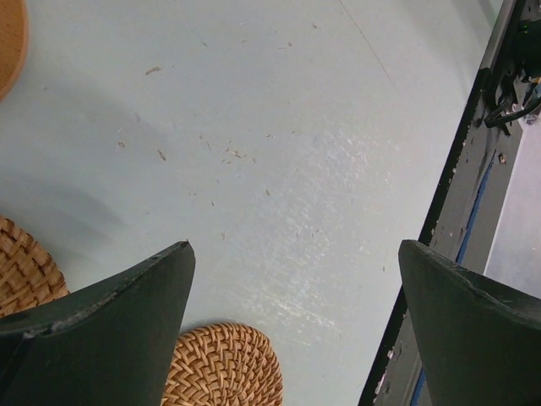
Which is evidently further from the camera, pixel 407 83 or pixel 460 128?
pixel 460 128

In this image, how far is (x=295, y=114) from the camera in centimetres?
21.7

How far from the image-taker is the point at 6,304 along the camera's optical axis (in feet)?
0.444

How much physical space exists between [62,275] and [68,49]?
8.8cm

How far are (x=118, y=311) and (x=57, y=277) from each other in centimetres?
6.8

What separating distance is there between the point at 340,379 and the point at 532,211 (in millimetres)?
399

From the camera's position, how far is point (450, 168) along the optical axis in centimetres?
33.3

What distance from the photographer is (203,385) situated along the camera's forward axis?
183 millimetres

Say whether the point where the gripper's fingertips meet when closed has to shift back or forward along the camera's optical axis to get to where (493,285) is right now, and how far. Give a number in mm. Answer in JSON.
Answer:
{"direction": "back", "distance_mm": 59}

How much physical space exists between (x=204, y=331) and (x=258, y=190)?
0.078 m

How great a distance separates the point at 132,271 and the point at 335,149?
16.3cm

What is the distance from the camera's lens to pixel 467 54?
345 mm

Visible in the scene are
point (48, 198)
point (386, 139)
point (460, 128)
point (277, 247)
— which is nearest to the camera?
point (48, 198)

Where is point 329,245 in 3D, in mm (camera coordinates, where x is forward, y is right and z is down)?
(240, 39, 28)

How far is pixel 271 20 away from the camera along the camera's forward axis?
0.203 m

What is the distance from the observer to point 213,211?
18.8cm

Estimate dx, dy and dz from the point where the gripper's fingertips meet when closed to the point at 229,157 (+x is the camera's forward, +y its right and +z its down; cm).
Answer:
(4.3, -3.1, -4.3)

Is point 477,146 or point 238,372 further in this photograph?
point 477,146

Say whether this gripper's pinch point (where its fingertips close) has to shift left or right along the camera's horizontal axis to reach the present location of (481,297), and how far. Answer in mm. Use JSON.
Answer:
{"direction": "right", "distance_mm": 40}

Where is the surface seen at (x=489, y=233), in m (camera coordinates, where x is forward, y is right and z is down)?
(0.385, 0.244, 0.034)

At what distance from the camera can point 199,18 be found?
0.178 metres

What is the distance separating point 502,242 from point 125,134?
1.397ft

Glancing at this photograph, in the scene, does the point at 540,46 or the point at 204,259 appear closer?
the point at 204,259

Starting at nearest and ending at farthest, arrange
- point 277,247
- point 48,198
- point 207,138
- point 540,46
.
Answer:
point 48,198 → point 207,138 → point 277,247 → point 540,46

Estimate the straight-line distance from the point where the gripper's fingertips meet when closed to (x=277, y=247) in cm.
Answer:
6.5

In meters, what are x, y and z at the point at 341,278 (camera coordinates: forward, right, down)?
(0.249, 0.049, 0.052)

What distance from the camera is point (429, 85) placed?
1.001ft
